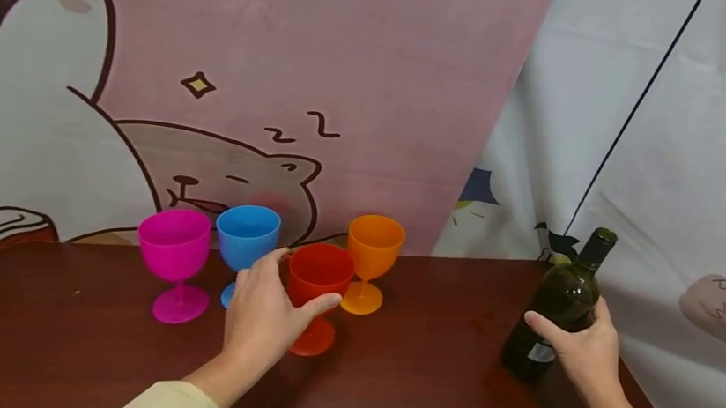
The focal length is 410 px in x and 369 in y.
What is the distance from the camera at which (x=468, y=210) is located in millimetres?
765

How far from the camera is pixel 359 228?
61.3 centimetres

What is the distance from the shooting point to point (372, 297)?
0.724m

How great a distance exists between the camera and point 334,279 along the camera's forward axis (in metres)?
0.546

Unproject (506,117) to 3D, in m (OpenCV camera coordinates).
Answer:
(0.234, -0.156, 0.644)

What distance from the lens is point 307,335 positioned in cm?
65.1

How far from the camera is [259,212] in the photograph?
0.624m

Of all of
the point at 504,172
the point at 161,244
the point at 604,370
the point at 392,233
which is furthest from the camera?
the point at 504,172

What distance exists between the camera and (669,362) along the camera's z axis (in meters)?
0.562

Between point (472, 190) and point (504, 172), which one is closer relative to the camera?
point (504, 172)

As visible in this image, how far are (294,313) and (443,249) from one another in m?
0.415

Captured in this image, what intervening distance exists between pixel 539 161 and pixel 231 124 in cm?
50.7

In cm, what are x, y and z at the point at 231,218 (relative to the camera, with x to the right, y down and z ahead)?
(-18.2, 2.2, 60.9)

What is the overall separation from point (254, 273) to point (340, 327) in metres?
0.227

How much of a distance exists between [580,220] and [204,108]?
65.0 cm

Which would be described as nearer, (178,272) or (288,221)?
(178,272)

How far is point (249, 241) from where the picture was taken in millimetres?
592

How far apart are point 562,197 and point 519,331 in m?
0.276

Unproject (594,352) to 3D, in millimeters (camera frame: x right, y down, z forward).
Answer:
(282, 201, 492)

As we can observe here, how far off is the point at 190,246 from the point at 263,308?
0.570 ft

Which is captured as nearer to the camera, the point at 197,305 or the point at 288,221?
the point at 197,305

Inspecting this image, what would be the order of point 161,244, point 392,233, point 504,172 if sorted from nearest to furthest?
point 161,244
point 392,233
point 504,172

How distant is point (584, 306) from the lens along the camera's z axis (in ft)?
1.718
